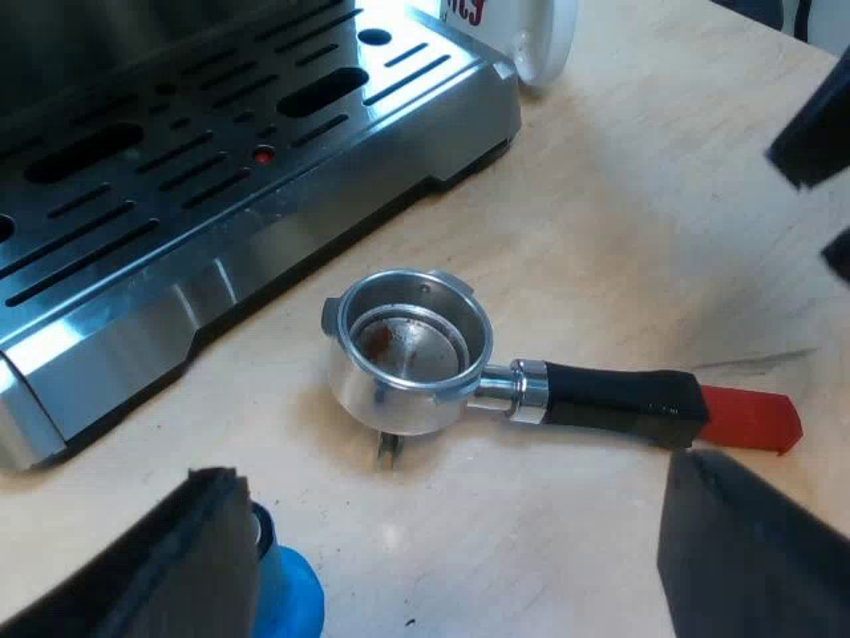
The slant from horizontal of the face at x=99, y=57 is 89°.
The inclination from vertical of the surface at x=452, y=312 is 19°.
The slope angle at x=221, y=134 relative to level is 2°.
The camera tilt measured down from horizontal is 48°.
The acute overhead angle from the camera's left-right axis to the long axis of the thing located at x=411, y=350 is 4°.
